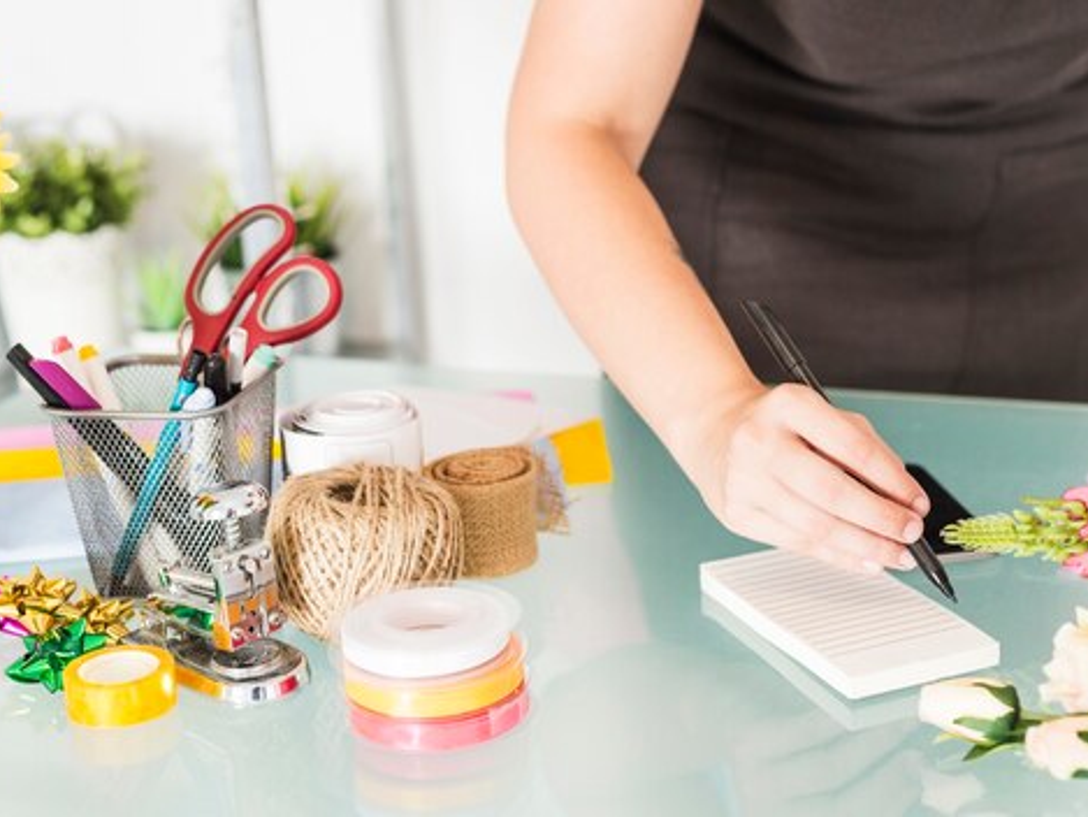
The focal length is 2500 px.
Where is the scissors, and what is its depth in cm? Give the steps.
Location: (216, 335)
Edges: (110, 590), (291, 219)
Size in pixels = √((291 − 110)² + (590 − 219)²) = 413 px
Actual size ≈ 17.5 cm
Distance from the camera = focal length × actual size ÷ size in pixels = 2500 × 17.5 ÷ 413 = 105.9 cm
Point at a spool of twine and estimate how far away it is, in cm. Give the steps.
Location: (360, 539)
Edges: (279, 567), (458, 507)
Size in pixels = √((458 − 279)² + (567 − 507)²) = 189 px
Actual size ≈ 7.2 cm
Distance from the camera = focal length × actual size ÷ size in pixels = 2500 × 7.2 ÷ 189 = 95.2 cm
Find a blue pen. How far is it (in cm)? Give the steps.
Location: (154, 476)
Edges: (110, 595), (198, 351)
Size in pixels = √((198 − 110)² + (595 − 351)²) = 259 px
Actual size ≈ 10.3 cm
Distance from the camera = focal length × actual size ÷ size in pixels = 2500 × 10.3 ÷ 259 = 99.4 cm
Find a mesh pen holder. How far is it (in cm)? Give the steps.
Location: (186, 474)
Edges: (89, 567), (270, 372)
Size in pixels = √((270 − 89)² + (567 − 372)²) = 266 px
Actual size ≈ 10.6 cm
Distance from the camera = focal length × actual size ÷ size in pixels = 2500 × 10.6 ÷ 266 = 99.6 cm
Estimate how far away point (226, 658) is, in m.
0.954
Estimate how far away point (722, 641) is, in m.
0.984
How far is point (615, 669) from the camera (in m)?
0.966
